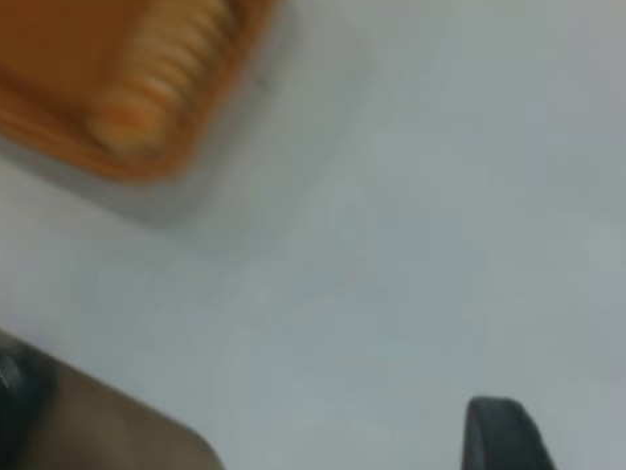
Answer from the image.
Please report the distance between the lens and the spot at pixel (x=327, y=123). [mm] 585 mm.
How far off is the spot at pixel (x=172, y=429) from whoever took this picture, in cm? 52.7 cm.
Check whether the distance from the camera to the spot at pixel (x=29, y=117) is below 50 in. Yep.
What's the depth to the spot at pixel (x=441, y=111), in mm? 589 mm.
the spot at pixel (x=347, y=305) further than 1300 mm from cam Nope.
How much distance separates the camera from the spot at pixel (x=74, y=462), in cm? 137.9 cm.
